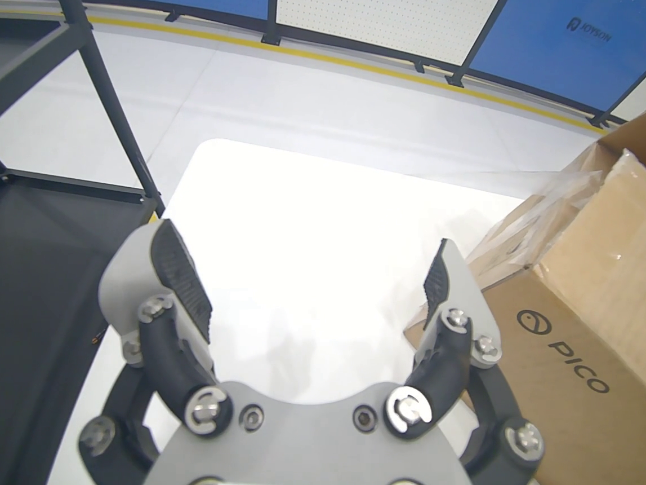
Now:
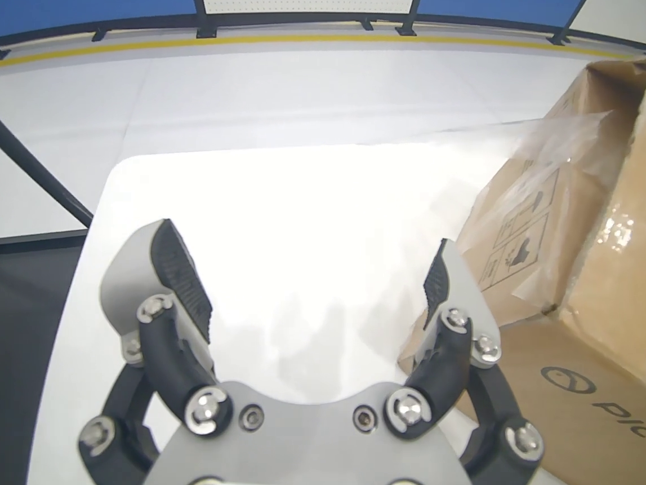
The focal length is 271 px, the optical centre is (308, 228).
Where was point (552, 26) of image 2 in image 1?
[595, 108]
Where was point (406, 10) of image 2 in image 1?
[459, 63]
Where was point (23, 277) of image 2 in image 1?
[72, 216]
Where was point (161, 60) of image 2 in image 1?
[224, 53]
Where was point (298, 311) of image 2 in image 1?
[337, 299]
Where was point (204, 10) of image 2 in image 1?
[274, 19]
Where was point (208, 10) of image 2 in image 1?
[278, 20]
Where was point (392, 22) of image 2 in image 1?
[444, 70]
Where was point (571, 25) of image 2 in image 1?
[613, 111]
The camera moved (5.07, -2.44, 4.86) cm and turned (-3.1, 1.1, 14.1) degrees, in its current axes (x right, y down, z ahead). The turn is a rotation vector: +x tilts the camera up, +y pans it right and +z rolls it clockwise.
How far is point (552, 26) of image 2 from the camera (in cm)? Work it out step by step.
Same point in image 1: (595, 108)
Lens distortion: too large to triangulate
Depth: about 198.8 cm
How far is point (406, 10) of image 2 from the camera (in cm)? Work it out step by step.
Same point in image 1: (459, 63)
Lens distortion: too large to triangulate
Depth: about 186.7 cm
